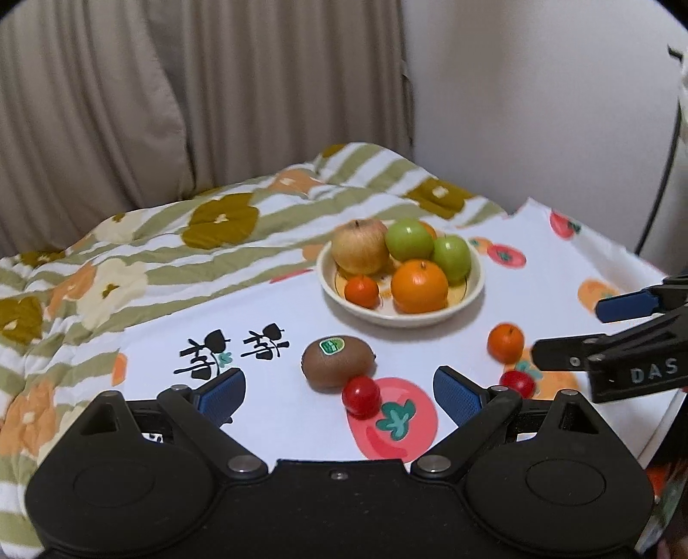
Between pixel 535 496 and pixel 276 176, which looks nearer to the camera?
pixel 535 496

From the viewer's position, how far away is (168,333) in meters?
0.357

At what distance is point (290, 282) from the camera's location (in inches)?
16.30

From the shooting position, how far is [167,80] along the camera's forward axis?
2.663 ft

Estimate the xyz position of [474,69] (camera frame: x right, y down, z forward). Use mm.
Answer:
(499, -844, 882)

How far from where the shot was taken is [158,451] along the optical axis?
5.9 cm

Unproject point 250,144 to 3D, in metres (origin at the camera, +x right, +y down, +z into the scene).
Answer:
(-0.374, -0.655, 1.215)

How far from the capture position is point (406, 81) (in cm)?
120.4

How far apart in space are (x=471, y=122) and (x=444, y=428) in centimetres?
119.5

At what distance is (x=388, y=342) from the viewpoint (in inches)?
12.65

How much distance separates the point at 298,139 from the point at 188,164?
1.651 ft

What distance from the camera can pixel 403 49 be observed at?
44.77 inches

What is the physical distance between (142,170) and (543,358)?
4.334ft

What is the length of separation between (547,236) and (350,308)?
1.258 feet

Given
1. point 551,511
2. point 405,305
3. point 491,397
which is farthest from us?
point 405,305

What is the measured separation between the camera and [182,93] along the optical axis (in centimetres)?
92.1

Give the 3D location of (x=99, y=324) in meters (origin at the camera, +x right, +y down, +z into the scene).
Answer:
(-0.622, 0.066, 0.660)

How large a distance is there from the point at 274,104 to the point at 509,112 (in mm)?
923

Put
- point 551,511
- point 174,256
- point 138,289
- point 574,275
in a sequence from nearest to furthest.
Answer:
point 551,511 → point 574,275 → point 138,289 → point 174,256

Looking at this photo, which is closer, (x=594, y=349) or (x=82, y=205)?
(x=594, y=349)

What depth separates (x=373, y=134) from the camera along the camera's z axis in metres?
1.407

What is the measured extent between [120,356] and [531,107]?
1.199 meters
